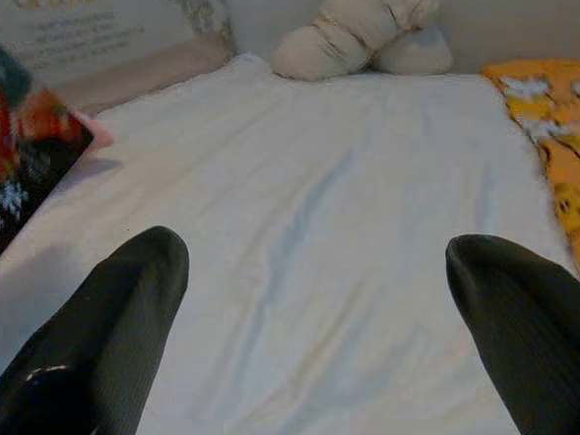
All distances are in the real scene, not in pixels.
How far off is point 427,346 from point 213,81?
0.876 metres

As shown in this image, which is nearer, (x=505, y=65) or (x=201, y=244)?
(x=201, y=244)

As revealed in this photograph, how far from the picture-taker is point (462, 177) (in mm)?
518

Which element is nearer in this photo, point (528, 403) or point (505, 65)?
point (528, 403)

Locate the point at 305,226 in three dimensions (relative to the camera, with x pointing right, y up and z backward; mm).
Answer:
(16, -10, -422)

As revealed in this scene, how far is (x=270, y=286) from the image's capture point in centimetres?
33.8

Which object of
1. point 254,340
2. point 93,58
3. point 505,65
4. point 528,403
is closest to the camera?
point 528,403

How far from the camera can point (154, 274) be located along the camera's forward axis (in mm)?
80

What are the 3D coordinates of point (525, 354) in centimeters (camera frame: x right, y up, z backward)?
(4.2, -2.5, -7.3)

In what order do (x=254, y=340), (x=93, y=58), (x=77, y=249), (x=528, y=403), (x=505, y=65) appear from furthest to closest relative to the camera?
1. (x=505, y=65)
2. (x=93, y=58)
3. (x=77, y=249)
4. (x=254, y=340)
5. (x=528, y=403)

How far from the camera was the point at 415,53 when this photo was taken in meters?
1.009

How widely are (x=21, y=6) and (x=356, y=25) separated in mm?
685

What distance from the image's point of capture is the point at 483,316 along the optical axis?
0.087 m

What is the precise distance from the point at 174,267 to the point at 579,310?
78 millimetres

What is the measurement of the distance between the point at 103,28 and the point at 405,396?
896 mm

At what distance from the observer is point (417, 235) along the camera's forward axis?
0.406 m

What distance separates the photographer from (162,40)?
3.240ft

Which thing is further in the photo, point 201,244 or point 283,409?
point 201,244

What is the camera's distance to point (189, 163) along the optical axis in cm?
56.3

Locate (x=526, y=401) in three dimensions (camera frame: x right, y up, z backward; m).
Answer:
(0.043, -0.033, -0.075)

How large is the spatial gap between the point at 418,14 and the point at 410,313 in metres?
0.867

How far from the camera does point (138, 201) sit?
46.9 cm

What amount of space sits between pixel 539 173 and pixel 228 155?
1.367ft
